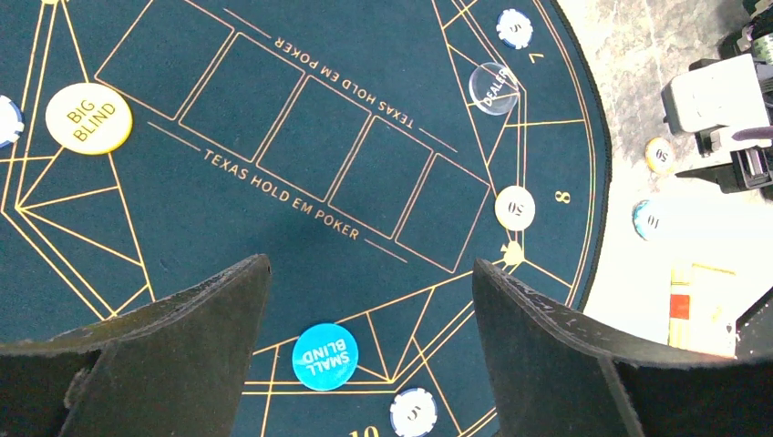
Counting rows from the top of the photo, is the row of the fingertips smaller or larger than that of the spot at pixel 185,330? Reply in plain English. The row number is smaller for the fingertips.
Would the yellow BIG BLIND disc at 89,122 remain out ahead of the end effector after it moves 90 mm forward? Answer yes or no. Yes
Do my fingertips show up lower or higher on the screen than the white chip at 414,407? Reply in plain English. The fingertips are higher in the photo.
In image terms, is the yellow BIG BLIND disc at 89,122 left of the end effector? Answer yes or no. Yes
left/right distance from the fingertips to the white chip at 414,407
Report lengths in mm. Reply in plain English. The left/right gap between the gripper fingers and the white chip at 414,407 measures 29 mm to the right.
